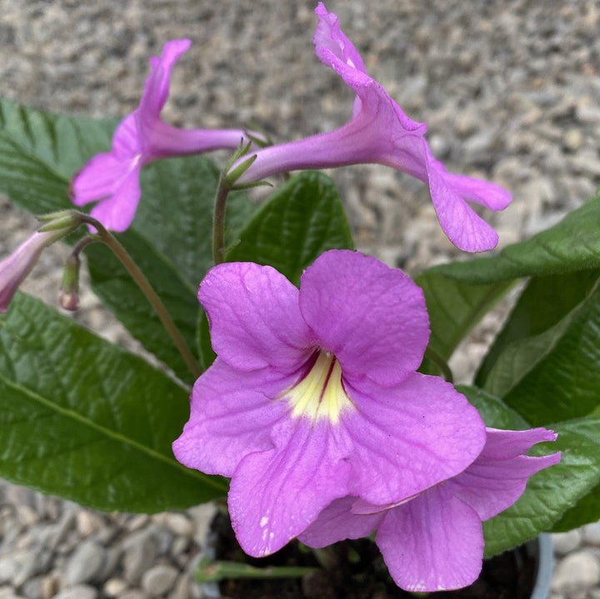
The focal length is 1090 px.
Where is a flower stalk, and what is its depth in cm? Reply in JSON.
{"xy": [147, 293], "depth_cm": 24.3}
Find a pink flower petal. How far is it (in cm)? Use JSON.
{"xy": [410, 436], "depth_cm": 18.9}
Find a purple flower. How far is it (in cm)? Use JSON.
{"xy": [321, 395], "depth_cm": 20.7}
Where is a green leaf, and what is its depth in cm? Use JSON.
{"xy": [289, 233], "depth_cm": 25.8}
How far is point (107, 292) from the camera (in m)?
0.293
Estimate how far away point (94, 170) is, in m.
0.266
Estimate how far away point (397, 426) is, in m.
0.192
